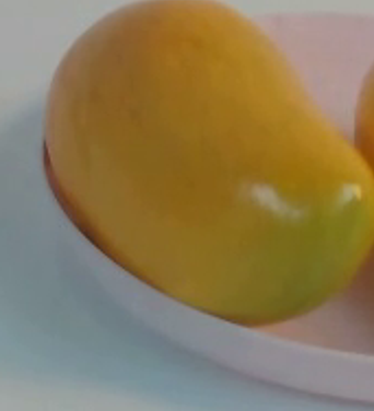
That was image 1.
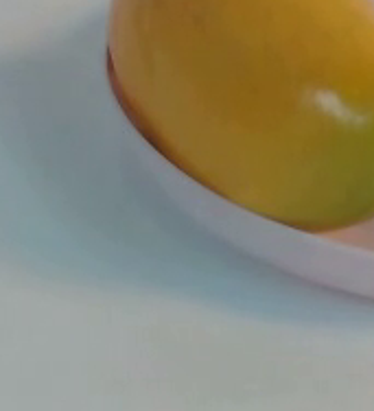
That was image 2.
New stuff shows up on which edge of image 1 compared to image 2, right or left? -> right
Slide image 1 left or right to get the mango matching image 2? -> right
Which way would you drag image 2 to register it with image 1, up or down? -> down
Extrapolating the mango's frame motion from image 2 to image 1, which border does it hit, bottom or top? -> bottom
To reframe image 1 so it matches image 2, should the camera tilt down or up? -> down
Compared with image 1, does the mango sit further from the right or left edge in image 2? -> left
